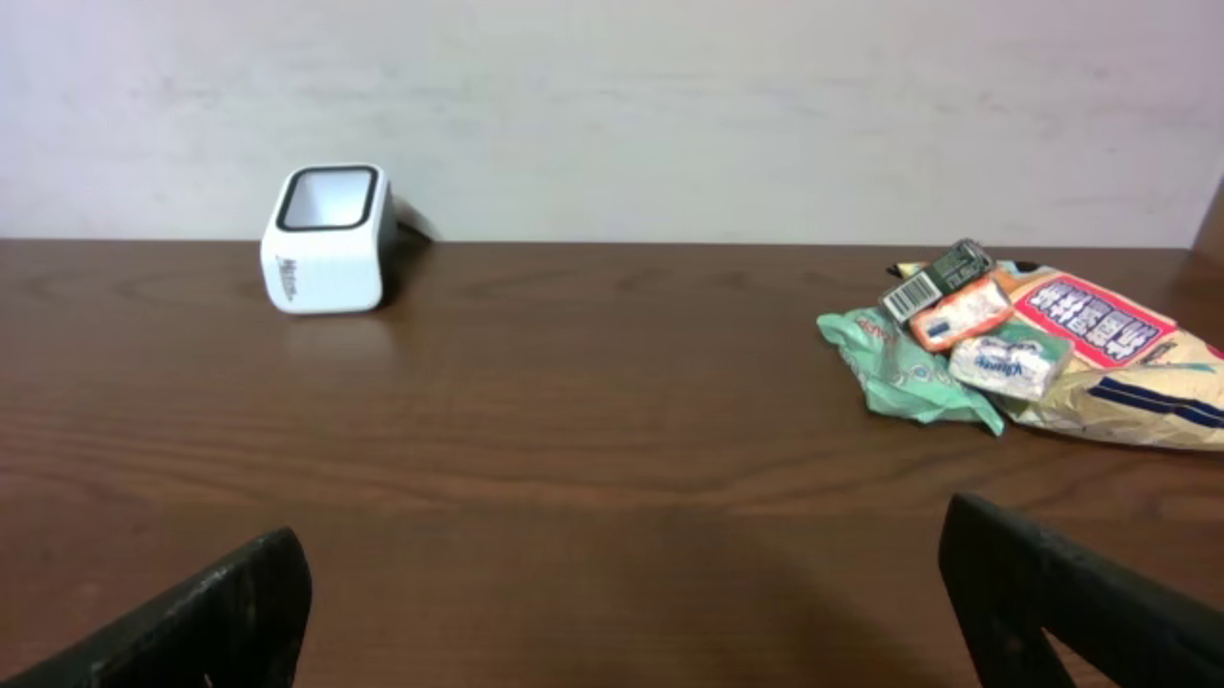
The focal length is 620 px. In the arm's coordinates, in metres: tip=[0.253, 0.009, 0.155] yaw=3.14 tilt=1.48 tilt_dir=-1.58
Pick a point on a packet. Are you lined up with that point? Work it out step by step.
Packet: pixel (911, 390)
Going straight down, the gripper lands: below the image
Gap right in the image: about 0.181 m
Gap up in the image: about 0.240 m
Image right, in the arm's axes = (cos(yaw), sin(yaw)) = (cos(3.14), sin(3.14)) = (-1.000, 0.002)
Image up, in the arm's axes = (-sin(yaw), cos(yaw)) = (-0.002, -1.000)
Move = gap right * image right + gap up * image up = 0.181 * (-1.000, 0.002) + 0.240 * (-0.002, -1.000) = (-0.181, -0.240) m
Target = tip + move = (0.253, 0.009) + (-0.181, -0.240) = (0.072, -0.231) m
Distance to move = sqrt((-0.181)^2 + (-0.240)^2) = 0.301 m
Lined up (within 0.02 m)? 0.301 >= 0.02, so no
